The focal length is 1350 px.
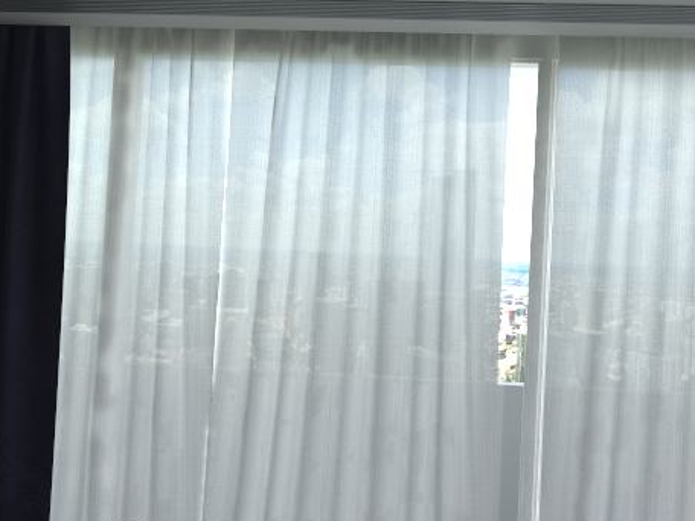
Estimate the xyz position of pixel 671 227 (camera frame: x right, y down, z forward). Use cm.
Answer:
(119, -12, 486)

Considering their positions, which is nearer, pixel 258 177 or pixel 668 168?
pixel 668 168

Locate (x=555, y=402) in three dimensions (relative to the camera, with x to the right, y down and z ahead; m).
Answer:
(0.77, 0.53, 4.94)

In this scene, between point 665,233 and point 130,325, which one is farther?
point 130,325

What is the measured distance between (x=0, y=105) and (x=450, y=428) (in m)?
2.20

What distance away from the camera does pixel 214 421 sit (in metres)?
5.30

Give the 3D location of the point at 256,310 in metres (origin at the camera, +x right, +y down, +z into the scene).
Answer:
(-0.34, 0.19, 5.23)

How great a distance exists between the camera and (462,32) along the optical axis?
198 inches

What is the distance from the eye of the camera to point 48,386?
17.7 ft

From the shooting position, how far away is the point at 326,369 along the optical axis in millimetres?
5217

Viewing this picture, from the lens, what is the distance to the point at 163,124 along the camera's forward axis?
17.9 feet

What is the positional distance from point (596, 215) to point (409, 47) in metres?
0.99

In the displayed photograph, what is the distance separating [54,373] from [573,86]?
229 cm

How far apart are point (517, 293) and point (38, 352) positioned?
1.87 meters

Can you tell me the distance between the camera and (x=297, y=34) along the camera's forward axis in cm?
531

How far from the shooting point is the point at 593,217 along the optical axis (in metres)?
4.99

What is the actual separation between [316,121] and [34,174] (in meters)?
1.14

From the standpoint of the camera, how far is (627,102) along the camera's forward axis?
4981 millimetres

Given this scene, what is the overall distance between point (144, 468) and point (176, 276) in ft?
2.46

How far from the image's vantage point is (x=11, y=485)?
5.40 meters

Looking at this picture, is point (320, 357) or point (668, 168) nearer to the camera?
point (668, 168)
